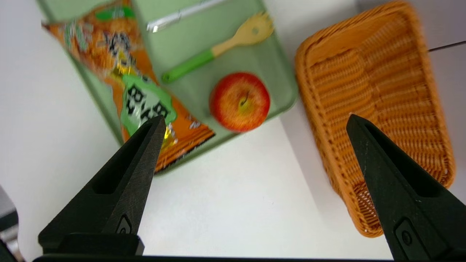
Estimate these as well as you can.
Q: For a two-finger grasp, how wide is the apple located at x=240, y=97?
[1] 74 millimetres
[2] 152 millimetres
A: [1] 74 millimetres
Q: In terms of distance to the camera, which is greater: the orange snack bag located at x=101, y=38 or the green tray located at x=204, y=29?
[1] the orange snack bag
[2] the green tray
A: [2] the green tray
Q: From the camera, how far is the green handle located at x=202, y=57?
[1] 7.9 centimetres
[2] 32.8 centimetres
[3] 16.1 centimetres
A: [2] 32.8 centimetres
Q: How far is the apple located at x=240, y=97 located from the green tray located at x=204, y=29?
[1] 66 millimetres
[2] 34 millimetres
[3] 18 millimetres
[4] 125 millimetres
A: [4] 125 millimetres
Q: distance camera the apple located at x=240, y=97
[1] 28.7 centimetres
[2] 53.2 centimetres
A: [1] 28.7 centimetres
